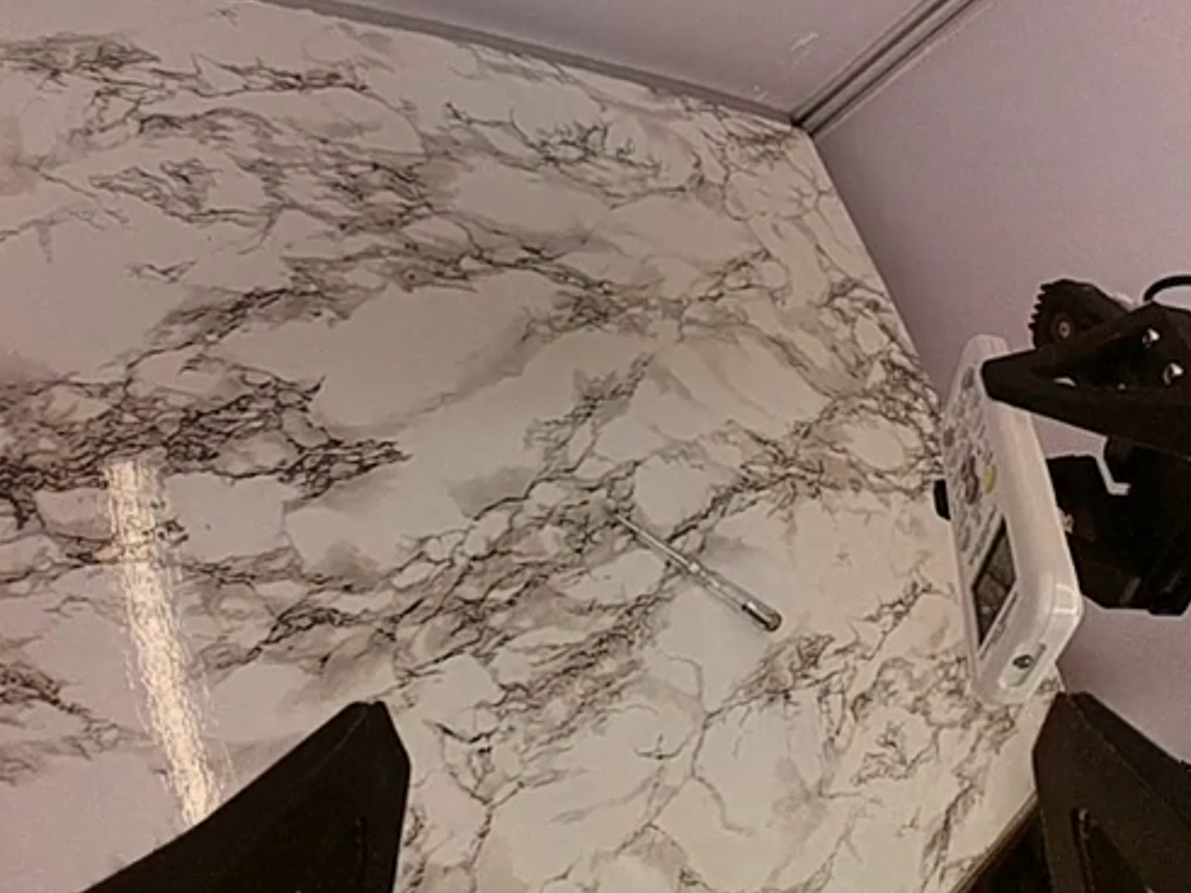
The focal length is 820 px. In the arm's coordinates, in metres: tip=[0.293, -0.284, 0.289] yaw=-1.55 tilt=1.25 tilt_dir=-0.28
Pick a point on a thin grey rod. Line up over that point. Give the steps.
Thin grey rod: pixel (702, 573)
Where the gripper would land: (259, 812)
Offset right in the picture ≈ 0.219 m
Offset up in the picture ≈ 0.176 m
Picture right, in the arm's axes = (cos(yaw), sin(yaw)) = (cos(-1.55), sin(-1.55)) = (0.021, -1.000)
Picture up, in the arm's axes = (-sin(yaw), cos(yaw)) = (1.000, 0.021)
Move = offset right · picture right + offset up · picture up = 0.219 · (0.021, -1.000) + 0.176 · (1.000, 0.021) = (0.181, -0.215) m
New position = tip + move = (0.293, -0.284) + (0.181, -0.215) = (0.474, -0.499) m
Distance to move = √(0.181² + (-0.215)²) = 0.281 m
Lined up before moving (within 0.02 m)? 0.281 ≥ 0.02, so no
